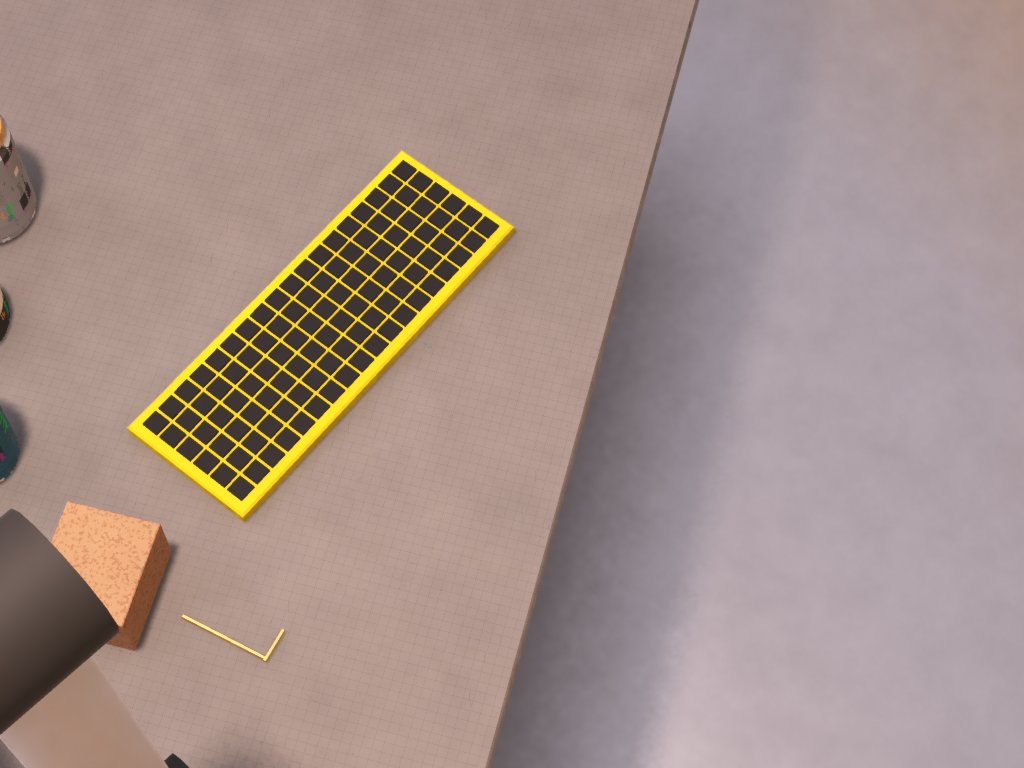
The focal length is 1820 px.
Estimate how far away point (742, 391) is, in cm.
224.7
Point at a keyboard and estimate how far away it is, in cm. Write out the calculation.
Pixel: (320, 335)
Opposite edges: (185, 475), (454, 186)
Span in pixels = √((454 − 185)² + (475 − 186)²) = 395 px
True span ≈ 35.7 cm
Depth = focal length × true span / span in pixels = 1820 × 35.7 / 395 = 164.5 cm
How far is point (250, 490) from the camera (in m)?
1.490
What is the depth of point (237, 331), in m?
1.557
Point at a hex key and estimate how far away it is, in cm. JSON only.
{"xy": [235, 642], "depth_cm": 144.5}
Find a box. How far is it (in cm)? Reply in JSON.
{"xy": [115, 563], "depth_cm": 141.4}
